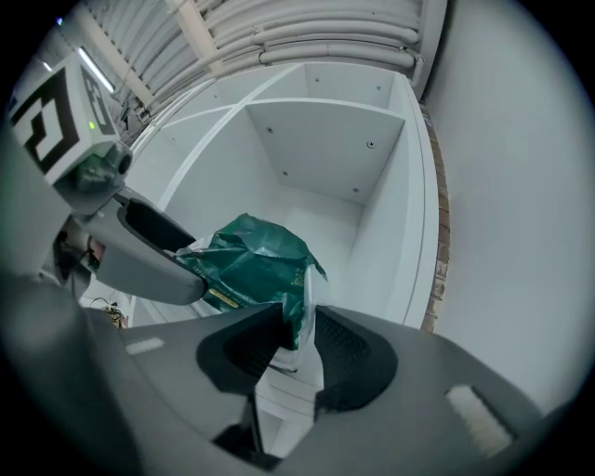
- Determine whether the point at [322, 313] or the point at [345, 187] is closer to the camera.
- The point at [322, 313]
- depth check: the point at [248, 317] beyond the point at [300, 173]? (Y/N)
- N
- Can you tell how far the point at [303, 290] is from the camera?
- 111 millimetres
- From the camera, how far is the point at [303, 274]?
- 115 millimetres
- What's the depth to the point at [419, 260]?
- 82 millimetres
